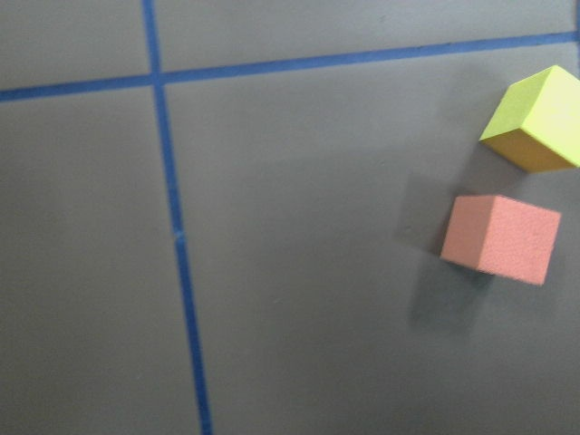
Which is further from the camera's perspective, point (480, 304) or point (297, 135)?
point (480, 304)

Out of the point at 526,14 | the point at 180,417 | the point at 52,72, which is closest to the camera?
the point at 52,72

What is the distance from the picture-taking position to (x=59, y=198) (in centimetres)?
34.3

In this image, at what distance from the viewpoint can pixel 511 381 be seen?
0.397 m

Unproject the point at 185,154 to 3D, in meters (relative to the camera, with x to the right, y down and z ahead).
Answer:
(-0.088, -0.055, 0.353)

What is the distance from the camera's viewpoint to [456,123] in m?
0.381

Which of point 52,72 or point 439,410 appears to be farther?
point 439,410

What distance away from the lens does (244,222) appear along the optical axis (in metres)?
0.361

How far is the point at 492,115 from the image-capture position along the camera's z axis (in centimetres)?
38.5

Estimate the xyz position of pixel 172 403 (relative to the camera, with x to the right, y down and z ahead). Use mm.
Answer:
(-100, 157, 359)

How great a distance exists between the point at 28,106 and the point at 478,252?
374 millimetres

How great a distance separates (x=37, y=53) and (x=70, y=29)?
3.2cm

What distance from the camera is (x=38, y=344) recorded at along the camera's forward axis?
34.5cm

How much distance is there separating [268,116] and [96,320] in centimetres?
22.3

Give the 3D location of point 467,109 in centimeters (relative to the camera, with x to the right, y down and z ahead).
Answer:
(16.0, -10.0, 38.2)

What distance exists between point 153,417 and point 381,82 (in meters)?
0.350

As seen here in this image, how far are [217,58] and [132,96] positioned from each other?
3.03 inches

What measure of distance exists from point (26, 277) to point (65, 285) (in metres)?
0.031

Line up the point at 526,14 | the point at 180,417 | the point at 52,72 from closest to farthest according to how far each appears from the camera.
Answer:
the point at 52,72, the point at 180,417, the point at 526,14

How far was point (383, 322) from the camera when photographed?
380 millimetres

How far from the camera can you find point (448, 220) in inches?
15.07

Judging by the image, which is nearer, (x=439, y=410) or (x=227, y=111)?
(x=227, y=111)

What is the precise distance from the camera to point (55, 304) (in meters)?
0.345
